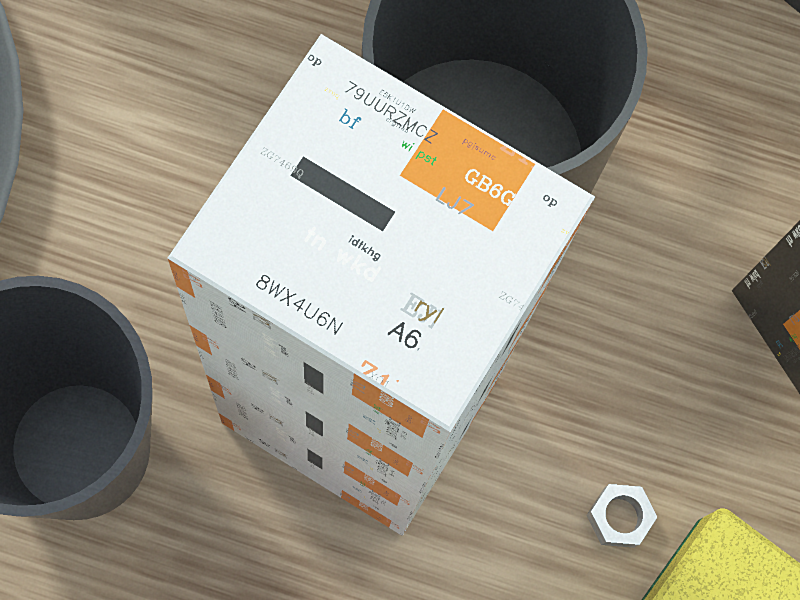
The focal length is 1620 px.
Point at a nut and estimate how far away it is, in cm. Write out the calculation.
Pixel: (638, 504)
Endpoints: (607, 486), (636, 545)
Apparent size = √((636 − 607)² + (545 − 486)²) = 66 px
True size ≈ 2.2 cm
Distance = focal length × true size / apparent size = 1620 × 2.2 / 66 = 54.0 cm
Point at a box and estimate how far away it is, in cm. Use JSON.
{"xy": [367, 279], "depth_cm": 35.2}
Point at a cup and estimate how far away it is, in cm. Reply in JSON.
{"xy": [69, 401], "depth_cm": 54.6}
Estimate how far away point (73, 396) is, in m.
0.547
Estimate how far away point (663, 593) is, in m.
0.516
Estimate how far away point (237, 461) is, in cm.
54.8
